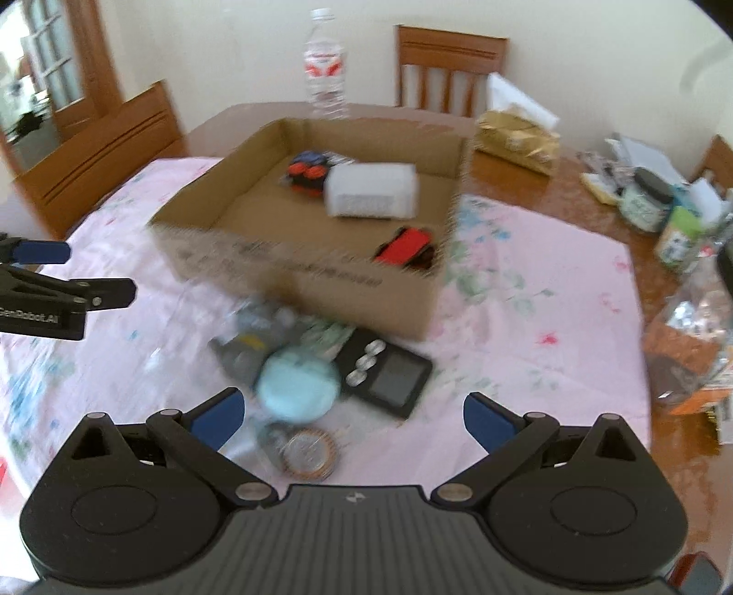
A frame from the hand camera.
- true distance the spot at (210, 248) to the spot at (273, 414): 14 centimeters
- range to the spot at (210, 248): 25 centimeters
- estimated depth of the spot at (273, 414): 23 centimeters
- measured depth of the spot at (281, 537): 4 centimeters
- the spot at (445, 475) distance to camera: 20 centimeters
